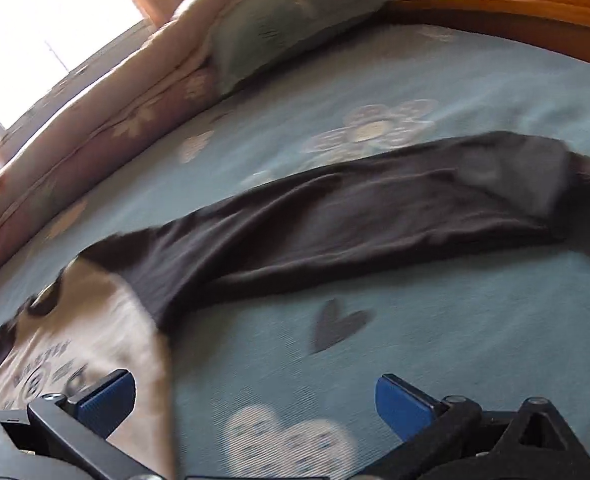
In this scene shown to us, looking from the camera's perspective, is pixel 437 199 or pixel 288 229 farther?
pixel 288 229

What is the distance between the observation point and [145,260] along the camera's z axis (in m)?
0.352

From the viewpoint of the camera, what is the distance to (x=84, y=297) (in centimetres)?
36.9

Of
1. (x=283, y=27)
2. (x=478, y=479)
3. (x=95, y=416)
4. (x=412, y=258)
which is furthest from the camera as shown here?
(x=283, y=27)

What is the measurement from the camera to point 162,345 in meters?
0.247

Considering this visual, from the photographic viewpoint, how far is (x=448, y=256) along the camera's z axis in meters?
0.202

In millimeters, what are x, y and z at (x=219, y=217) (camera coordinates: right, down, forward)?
(-69, -22, 343)

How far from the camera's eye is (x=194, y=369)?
0.740ft

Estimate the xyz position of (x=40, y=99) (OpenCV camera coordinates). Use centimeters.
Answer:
(-167.6, -102.9, 199.3)

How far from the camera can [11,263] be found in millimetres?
740

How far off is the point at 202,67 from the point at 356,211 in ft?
2.465

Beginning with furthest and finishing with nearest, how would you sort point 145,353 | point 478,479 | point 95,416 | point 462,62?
point 462,62 → point 145,353 → point 95,416 → point 478,479

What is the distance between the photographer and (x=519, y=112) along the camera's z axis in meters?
0.269

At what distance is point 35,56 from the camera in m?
1.899

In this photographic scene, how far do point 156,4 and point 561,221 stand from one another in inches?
95.34

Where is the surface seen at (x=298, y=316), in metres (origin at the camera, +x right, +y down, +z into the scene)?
(0.003, 0.046, 0.223)

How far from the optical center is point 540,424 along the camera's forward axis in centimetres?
7.0

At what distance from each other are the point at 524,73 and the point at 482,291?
296 millimetres

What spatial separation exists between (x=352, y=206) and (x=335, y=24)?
2.125ft

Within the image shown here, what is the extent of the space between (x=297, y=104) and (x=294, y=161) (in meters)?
0.176

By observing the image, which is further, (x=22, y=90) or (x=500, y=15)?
(x=22, y=90)

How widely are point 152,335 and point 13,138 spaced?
8.745 feet

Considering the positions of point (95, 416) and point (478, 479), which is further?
point (95, 416)
